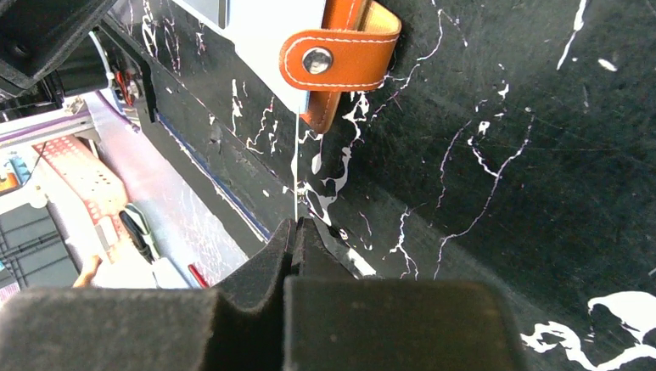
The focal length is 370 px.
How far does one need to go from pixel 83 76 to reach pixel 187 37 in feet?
0.662

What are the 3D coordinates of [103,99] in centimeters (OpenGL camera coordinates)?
(-31.2, 11.9, -49.8)

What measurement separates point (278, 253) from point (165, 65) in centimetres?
26.9

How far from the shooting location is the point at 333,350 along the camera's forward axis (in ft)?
0.099

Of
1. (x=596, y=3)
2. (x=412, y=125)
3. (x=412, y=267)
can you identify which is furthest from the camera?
(x=412, y=267)

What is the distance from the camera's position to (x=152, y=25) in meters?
0.292

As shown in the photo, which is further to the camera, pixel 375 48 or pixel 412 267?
pixel 412 267

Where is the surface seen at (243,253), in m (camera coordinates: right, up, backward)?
(-0.080, -0.064, -0.343)

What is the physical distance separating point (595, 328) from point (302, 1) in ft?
0.502

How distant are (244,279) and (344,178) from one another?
0.111 m

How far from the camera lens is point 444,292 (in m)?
0.033

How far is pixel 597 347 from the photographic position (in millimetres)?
124

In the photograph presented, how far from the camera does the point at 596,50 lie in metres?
0.093

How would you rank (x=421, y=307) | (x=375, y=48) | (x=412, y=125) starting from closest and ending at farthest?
(x=421, y=307)
(x=375, y=48)
(x=412, y=125)

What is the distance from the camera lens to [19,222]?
7.667ft

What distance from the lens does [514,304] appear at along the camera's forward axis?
1.29 inches

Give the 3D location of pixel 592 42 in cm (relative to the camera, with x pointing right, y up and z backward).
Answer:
(6.6, 3.6, -9.2)

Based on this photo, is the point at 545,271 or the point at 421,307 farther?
the point at 545,271

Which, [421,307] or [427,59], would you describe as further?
[427,59]

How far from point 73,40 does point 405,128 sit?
136 millimetres

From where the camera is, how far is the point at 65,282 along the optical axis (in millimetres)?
2157

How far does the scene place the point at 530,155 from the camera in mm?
115

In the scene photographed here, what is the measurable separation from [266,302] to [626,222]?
0.102 m
